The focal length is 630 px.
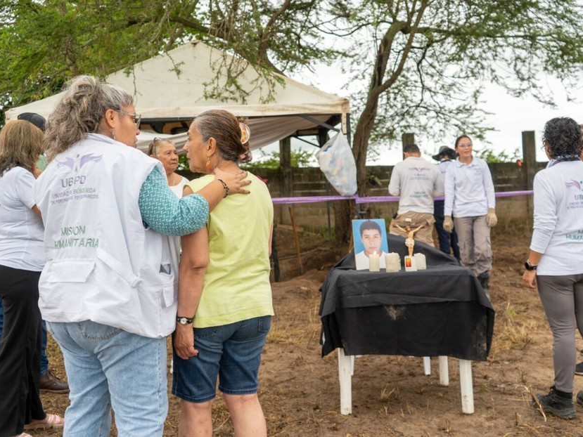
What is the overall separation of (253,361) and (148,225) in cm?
79

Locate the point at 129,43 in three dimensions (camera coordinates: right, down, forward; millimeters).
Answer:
(-2016, -2178, 7870)

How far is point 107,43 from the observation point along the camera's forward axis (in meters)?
8.12

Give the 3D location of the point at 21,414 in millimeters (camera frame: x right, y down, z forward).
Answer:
(-1377, 999, 3223)

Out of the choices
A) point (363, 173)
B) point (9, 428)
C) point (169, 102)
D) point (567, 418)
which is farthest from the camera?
point (363, 173)

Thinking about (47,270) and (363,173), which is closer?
(47,270)

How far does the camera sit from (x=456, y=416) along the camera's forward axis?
12.5ft

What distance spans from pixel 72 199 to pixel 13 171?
1206 mm

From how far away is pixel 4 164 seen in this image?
3.14 m

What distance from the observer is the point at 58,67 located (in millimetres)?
8382

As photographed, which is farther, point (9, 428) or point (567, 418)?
point (567, 418)

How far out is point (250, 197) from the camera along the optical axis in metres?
2.51

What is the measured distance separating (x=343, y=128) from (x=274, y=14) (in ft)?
7.46

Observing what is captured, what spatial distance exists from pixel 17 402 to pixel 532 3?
861 centimetres

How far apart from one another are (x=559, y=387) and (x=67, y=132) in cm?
313

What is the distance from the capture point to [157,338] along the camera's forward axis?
219 cm

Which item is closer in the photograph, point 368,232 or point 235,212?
point 235,212

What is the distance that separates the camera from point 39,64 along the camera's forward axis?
7930 millimetres

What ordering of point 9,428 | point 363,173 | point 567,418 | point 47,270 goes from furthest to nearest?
point 363,173 > point 567,418 > point 9,428 > point 47,270

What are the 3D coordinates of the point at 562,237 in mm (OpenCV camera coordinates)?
(1571, 108, 3645)

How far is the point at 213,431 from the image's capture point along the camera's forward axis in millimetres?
3732

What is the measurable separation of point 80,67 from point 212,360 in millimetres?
6510

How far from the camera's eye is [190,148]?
2511 millimetres
